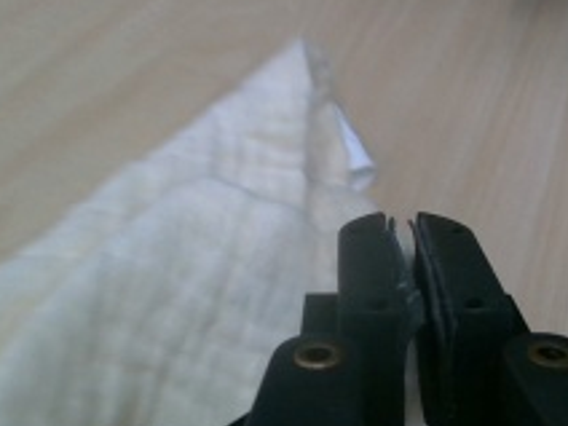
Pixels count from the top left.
Prompt: what's the real distance the pale yellow cloth at <113, 346> to the small white tag at <352, 151>
Measure in metres. Reply in plain English.
Response: Around 0.100 meters.

Prompt: what's the real distance pixel <397, 36> to pixel <159, 199>
Measure in metres. Reply in plain English.
Response: Around 0.126 meters.

Prompt: what's the real distance pixel <151, 346> to pixel <438, 65>
Measure in metres. Reply in plain English.
Response: Around 0.158 meters.

